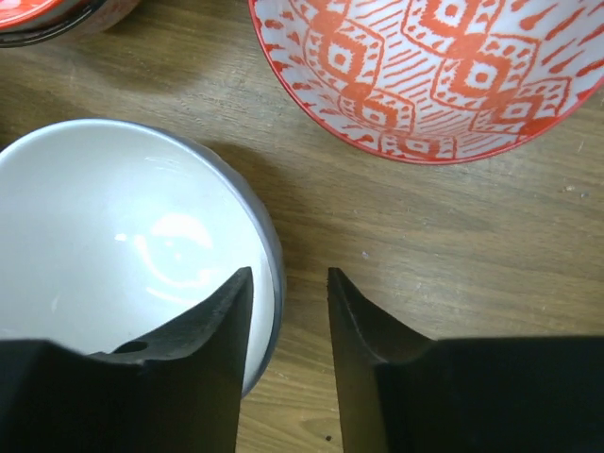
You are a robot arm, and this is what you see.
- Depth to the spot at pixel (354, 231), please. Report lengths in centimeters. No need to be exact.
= 18
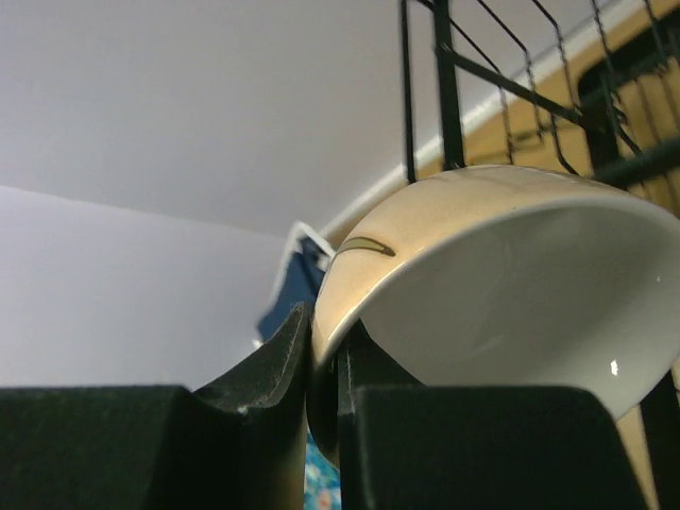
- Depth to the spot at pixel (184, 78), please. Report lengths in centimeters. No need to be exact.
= 57
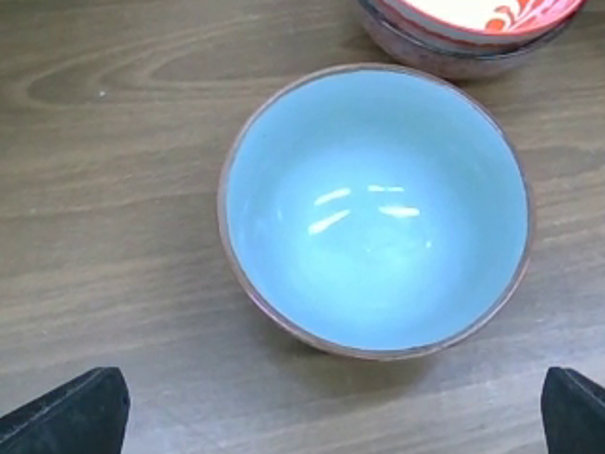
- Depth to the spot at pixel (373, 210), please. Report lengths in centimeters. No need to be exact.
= 32
